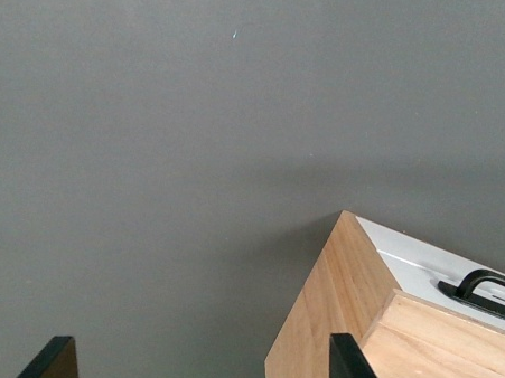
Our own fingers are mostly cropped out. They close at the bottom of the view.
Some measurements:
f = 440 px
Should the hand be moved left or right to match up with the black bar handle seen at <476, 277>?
Should be right.
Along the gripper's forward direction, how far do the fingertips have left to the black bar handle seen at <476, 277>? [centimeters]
24.1 centimeters in the pointing direction.
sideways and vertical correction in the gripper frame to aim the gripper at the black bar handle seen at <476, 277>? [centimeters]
Go 24.1 centimeters to the right and 3.3 centimeters down.
